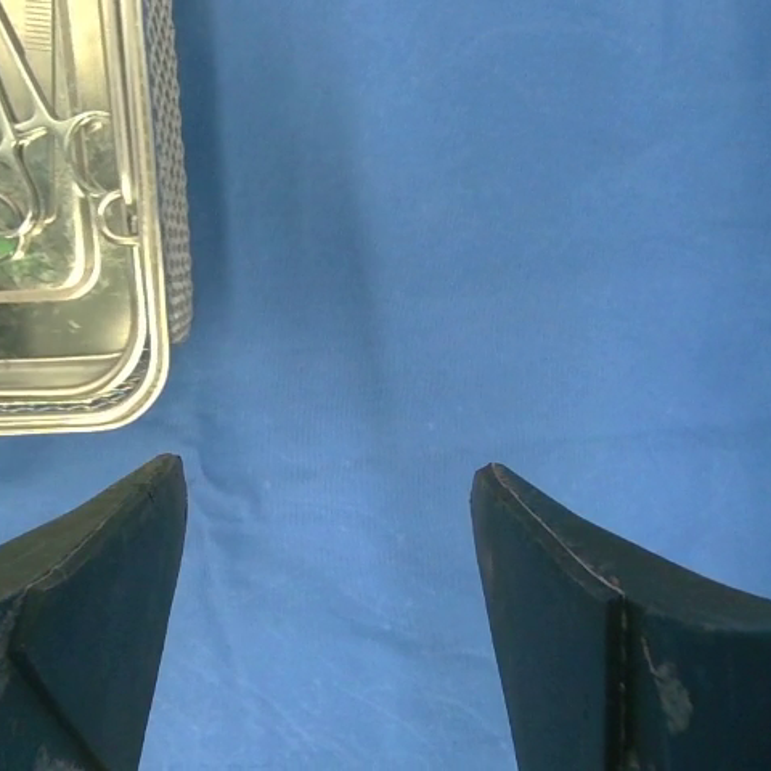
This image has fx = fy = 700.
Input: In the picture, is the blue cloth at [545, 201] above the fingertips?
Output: yes
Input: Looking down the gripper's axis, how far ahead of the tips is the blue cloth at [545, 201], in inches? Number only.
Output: 5.7
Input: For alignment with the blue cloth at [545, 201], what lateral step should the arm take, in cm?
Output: right 8.2
